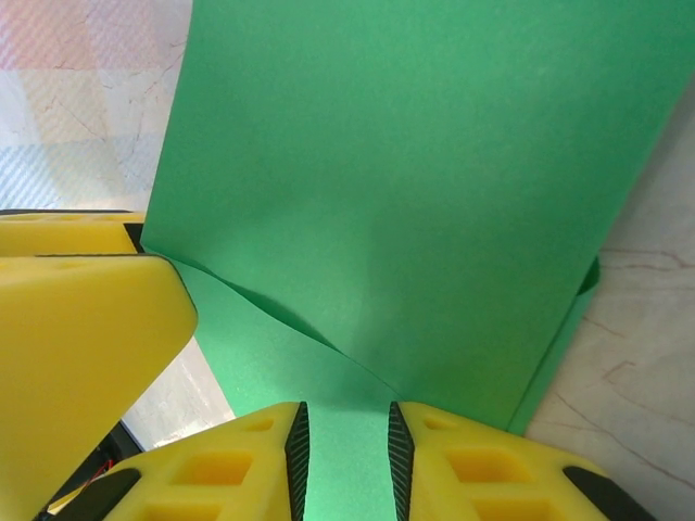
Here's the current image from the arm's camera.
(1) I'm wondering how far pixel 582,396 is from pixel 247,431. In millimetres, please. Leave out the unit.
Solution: 55
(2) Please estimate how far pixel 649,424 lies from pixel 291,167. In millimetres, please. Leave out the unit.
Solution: 72
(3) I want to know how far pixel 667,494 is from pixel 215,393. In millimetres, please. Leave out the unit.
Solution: 150
